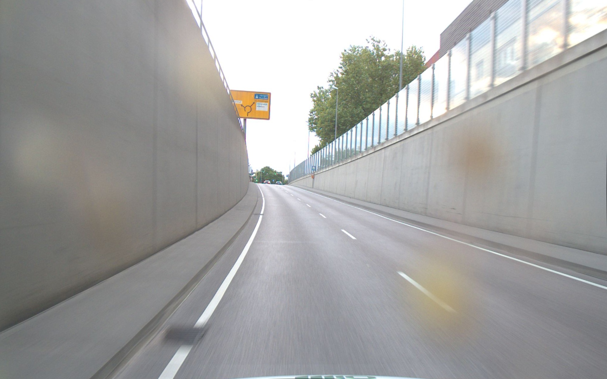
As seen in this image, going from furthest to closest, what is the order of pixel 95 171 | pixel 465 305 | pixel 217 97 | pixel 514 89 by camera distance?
pixel 217 97, pixel 514 89, pixel 465 305, pixel 95 171

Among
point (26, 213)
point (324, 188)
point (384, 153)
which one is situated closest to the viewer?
point (26, 213)

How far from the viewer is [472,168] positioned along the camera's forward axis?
767 inches

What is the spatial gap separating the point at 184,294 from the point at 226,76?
17.3 m

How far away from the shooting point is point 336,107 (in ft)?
236

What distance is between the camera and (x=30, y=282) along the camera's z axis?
4899mm

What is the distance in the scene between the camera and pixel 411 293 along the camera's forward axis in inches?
302

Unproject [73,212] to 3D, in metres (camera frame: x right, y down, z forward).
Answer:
(-2.70, 0.29, 5.86)

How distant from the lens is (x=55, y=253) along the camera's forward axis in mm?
5452

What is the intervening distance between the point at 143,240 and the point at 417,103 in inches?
895

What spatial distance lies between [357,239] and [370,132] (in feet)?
85.3

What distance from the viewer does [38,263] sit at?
5.10m

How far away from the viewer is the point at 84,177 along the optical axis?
20.4ft

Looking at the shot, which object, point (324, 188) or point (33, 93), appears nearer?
point (33, 93)

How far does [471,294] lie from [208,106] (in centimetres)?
1107

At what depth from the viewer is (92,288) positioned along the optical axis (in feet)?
21.0

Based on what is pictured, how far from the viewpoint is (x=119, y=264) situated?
748 centimetres

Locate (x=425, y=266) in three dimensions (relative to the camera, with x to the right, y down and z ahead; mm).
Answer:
(2434, 1585, 10609)

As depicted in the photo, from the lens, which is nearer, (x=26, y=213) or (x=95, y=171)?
(x=26, y=213)

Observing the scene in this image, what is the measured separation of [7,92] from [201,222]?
10.5m

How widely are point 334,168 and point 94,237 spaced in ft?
168

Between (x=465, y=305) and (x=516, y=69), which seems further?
(x=516, y=69)

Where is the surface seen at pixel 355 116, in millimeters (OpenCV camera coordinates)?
(6511, -9302, 70751)
